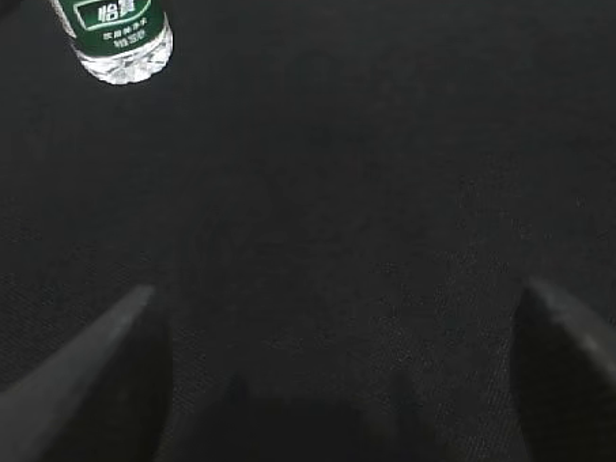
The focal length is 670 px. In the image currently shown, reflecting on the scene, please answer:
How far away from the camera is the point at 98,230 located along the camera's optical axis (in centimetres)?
32.9

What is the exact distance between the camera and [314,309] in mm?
293

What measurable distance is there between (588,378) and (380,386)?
0.607 feet

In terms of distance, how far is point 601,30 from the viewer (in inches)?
14.37

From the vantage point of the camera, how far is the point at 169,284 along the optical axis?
0.31 meters

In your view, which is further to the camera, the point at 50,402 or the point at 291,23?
the point at 291,23

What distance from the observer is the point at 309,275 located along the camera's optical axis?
0.30 m

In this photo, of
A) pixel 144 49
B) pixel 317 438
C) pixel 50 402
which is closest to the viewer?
pixel 50 402

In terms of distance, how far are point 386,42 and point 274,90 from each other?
0.07m

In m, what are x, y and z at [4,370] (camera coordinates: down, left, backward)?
(0.058, 0.127, -0.295)

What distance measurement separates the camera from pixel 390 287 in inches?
11.57

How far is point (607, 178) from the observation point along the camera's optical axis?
31.1 centimetres

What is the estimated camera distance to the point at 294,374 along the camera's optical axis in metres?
0.28

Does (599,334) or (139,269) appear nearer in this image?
(599,334)

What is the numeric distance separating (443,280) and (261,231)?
8.8cm

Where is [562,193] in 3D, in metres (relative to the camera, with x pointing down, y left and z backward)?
(-0.018, -0.120, -0.310)

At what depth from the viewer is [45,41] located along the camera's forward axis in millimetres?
409

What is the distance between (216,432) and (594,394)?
0.20m

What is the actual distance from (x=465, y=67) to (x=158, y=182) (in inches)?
6.94

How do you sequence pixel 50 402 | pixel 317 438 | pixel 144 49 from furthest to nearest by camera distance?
1. pixel 144 49
2. pixel 317 438
3. pixel 50 402

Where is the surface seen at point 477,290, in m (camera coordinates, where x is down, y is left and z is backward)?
(0.026, -0.074, -0.288)

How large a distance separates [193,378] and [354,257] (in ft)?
0.28

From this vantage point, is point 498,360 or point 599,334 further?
point 498,360
